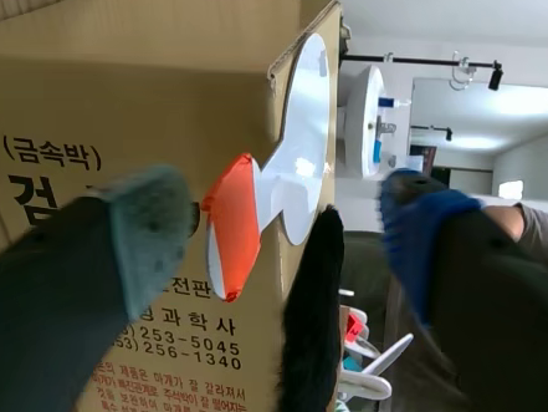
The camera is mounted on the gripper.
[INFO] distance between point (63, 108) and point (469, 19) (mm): 2430
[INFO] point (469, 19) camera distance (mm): 2183
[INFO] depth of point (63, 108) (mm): 142
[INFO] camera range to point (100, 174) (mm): 152
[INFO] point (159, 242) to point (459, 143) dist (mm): 2871
